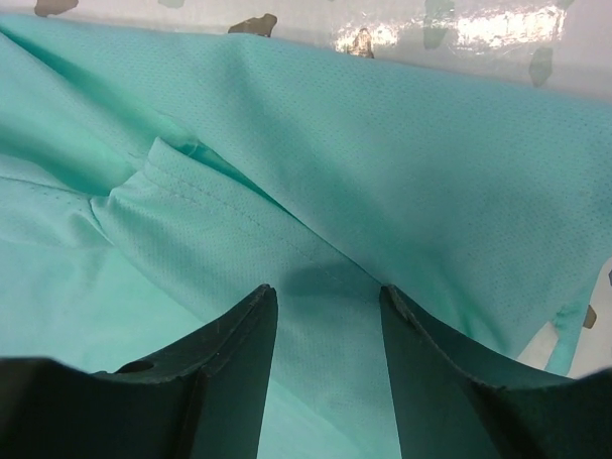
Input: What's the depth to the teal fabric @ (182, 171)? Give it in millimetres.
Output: That's 148 mm.
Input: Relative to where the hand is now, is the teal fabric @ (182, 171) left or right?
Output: It's left for the teal fabric @ (182, 171).
